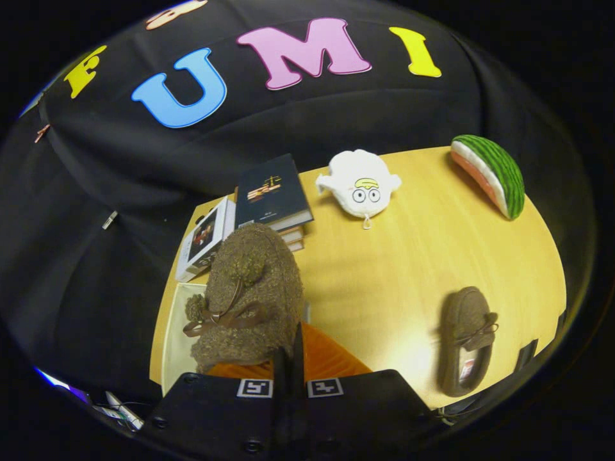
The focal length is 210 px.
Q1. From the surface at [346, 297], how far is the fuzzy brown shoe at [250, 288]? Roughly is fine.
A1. 0.30 meters.

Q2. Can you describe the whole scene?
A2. A light wooden table stands in front of a black cloth backdrop with large colorful letters on it, including U, M and I. On the table are some books, a white plush toy with a face, a watermelon-slice plush, a brown shoe and a pale open box. In the foreground, a gripper with black and orange parts holds another fuzzy brown shoe with a bow.

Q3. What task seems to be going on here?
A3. The gripper seems to be moving a brown shoe to or from a white box.

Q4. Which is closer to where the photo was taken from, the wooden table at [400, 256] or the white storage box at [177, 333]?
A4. The white storage box.

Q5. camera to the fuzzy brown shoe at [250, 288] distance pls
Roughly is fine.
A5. 0.13 meters.

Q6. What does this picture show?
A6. A gripper holds a fuzzy brown shoe over a light wooden table that also has books, another brown shoe, a white plush toy and a watermelon-slice plush on it.

